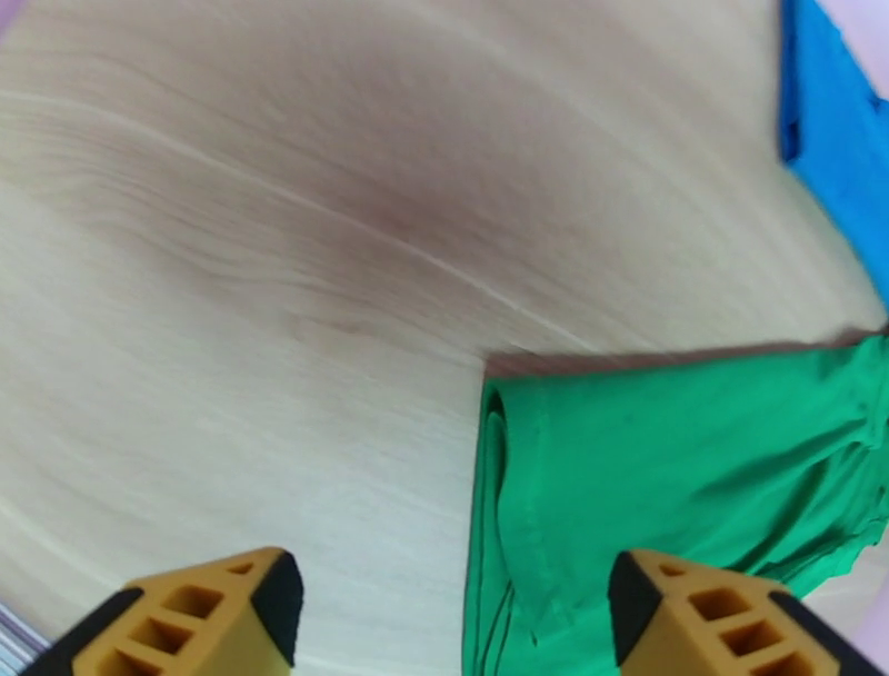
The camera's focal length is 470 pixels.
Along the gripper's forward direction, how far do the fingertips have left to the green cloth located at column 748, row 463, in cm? 9.9 centimetres
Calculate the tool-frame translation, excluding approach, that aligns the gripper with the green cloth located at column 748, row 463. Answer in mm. Right by 163 millimetres, down by 69 millimetres
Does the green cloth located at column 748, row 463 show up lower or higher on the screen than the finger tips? Higher
